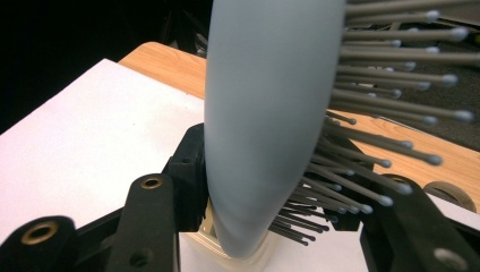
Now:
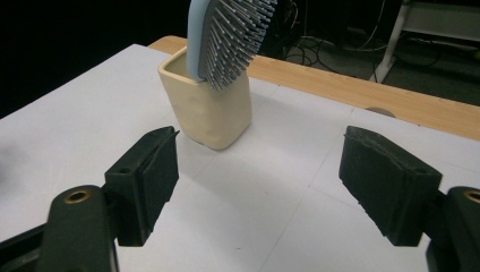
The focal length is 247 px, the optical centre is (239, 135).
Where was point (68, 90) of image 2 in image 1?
[14, 139]
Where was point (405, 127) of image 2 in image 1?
out of view
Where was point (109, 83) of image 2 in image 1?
[72, 129]
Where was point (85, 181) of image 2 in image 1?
out of view
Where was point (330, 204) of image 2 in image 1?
out of view
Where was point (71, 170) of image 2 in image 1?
out of view
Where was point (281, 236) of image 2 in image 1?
out of view
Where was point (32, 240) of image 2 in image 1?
on the gripper
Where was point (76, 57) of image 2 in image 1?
[30, 48]
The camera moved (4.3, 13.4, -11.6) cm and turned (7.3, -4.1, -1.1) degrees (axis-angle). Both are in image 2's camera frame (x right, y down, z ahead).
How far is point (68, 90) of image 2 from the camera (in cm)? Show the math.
Match in image 1: (14, 139)
Lens distortion: small
Without the rotation = (14, 139) rotated by (-7.3, 4.1, 1.1) degrees = (42, 166)
Parallax in y = 166 - 90 = 76 px
Pixels from centre = 166 - 135 = 31 px
Depth = (focal length * move down - pixels from centre * move ahead) / parallax = (247 * 13.4 - 31 * (-11.6)) / 76 = (3309.8 - (-359.6)) / 76 = 3669.4 / 76 = 48.3 cm
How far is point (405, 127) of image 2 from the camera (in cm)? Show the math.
Match in image 1: out of view, so can't triangulate
Depth ~ 30.6 cm
